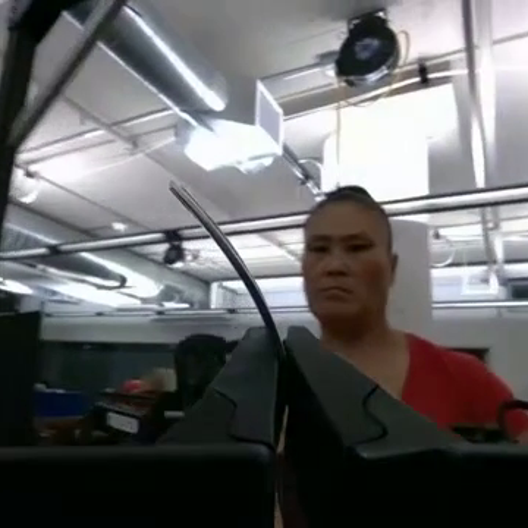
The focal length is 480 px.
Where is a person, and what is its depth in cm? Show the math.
Pixel: (373, 316)
Endpoints: (309, 215), (460, 428)
Apparent size = sqrt((460 - 309)^2 + (428 - 215)^2) = 261 px
Physical size ≈ 34.5 cm
Distance = focal length * physical size / apparent size = 480 * 34.5 / 261 = 63.4 cm
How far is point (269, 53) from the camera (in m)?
2.478
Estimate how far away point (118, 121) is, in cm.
321.8
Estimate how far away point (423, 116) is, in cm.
260.3
